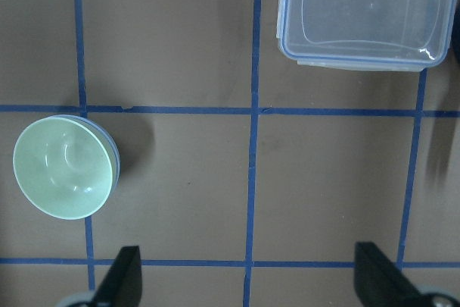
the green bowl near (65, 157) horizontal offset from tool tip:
0.23 metres to the left
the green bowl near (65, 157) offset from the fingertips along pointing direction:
0.34 metres
